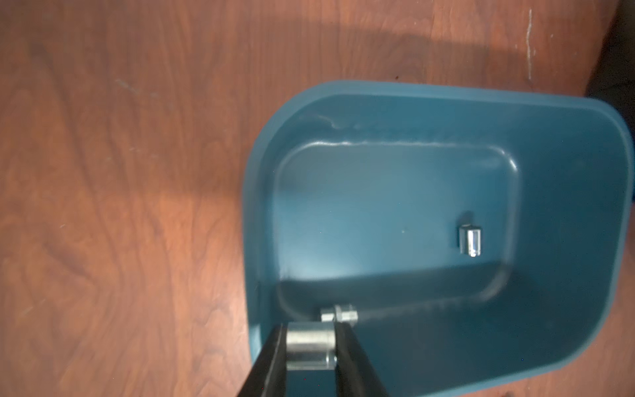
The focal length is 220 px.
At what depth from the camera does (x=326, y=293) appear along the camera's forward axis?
177 millimetres

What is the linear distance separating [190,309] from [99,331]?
0.06 m

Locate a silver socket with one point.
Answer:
[311,345]

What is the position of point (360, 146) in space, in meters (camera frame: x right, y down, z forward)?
(0.036, -0.039, 0.169)

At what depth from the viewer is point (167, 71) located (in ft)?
0.46

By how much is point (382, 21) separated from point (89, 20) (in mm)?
187

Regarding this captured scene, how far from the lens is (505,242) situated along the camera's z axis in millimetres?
207

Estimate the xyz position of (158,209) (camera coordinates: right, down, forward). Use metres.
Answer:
(-0.105, 0.005, 0.150)

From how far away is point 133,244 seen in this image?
0.15 meters

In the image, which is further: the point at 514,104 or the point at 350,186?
the point at 350,186

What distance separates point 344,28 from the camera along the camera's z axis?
0.16 meters

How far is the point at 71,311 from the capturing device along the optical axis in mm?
148

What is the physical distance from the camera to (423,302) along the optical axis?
0.20 m

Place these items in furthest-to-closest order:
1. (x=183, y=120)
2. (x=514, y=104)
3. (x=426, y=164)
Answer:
1. (x=426, y=164)
2. (x=183, y=120)
3. (x=514, y=104)

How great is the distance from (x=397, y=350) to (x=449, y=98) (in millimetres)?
156

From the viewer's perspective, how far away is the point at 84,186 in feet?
0.46

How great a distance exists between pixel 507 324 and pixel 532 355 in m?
0.03

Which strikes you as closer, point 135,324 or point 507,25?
point 135,324
